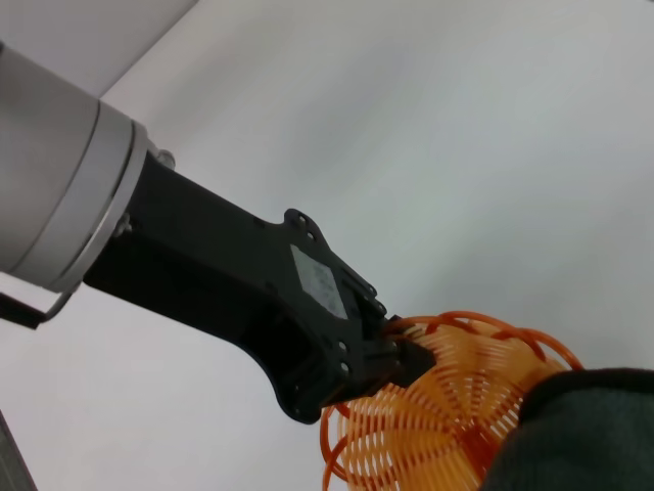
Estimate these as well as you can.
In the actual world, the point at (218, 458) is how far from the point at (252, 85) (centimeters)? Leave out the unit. 28.0
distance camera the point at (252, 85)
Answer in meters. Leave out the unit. 0.503
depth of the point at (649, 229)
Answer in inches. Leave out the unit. 13.1
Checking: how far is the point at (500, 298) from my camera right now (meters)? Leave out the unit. 0.348
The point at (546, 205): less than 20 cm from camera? No
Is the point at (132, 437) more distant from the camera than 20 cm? Yes
